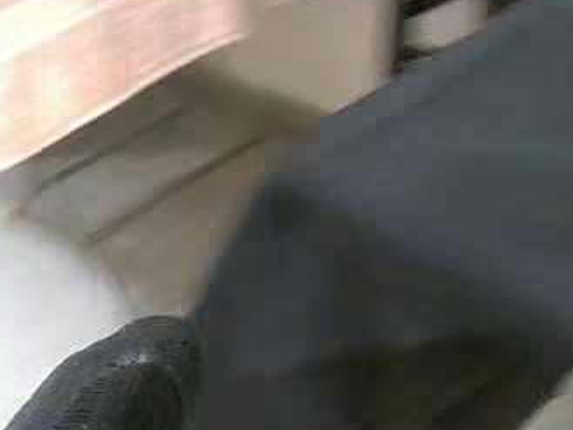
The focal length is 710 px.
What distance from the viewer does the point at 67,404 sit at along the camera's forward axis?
0.250 feet

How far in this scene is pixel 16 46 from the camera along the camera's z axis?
2.217ft

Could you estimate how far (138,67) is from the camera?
2.500ft

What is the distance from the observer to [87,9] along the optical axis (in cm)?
70.3

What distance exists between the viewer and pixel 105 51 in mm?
731

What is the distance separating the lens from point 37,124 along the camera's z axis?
28.21 inches

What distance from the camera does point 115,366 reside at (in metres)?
0.083
